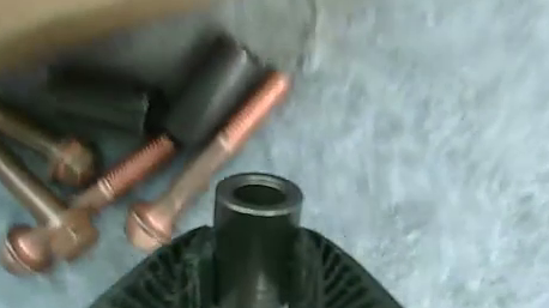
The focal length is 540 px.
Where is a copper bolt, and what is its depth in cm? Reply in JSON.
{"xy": [151, 222], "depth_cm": 18.0}
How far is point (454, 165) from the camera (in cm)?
17.7
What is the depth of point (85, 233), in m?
0.175
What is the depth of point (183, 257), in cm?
11.4
